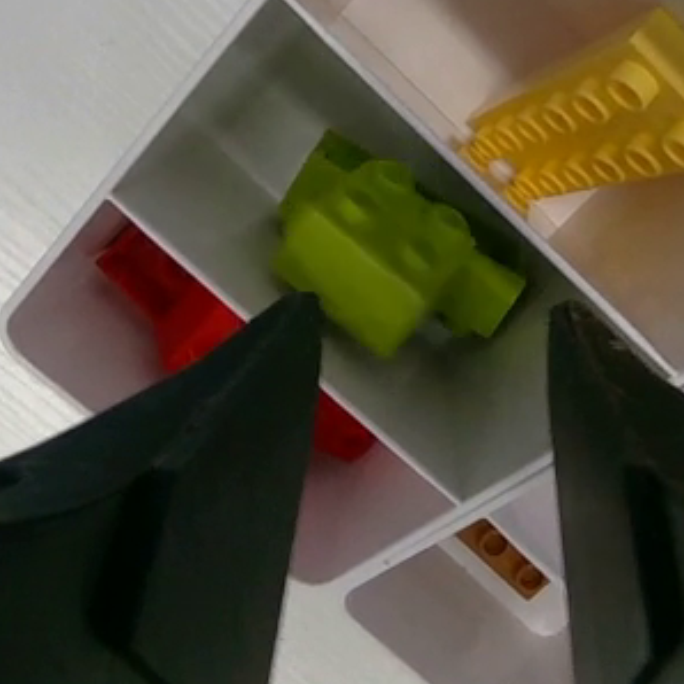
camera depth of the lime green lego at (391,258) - 193 millimeters
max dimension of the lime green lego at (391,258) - 62 millimeters
